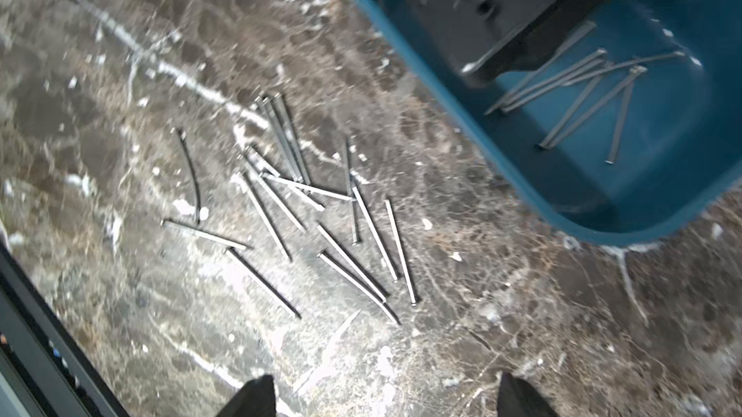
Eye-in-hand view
Tell me which way, left or right, the TCP should go for the loose nails @ <311, 201>.
=> left
Given the gripper's current pointing direction, how far ahead of the fingertips is the loose nails @ <311, 201>, in cm? Number only.
=> 16.3
